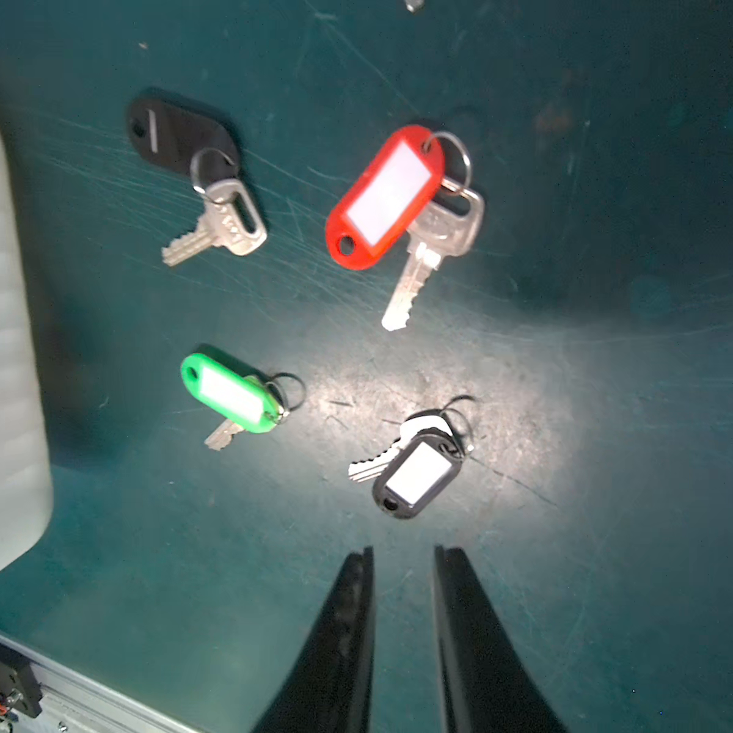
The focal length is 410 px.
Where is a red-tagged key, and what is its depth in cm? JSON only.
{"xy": [397, 184], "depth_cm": 12.9}
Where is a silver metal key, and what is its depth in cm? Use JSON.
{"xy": [365, 469], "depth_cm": 17.6}
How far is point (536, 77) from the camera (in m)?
0.113
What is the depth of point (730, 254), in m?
0.113
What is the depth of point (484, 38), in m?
0.114
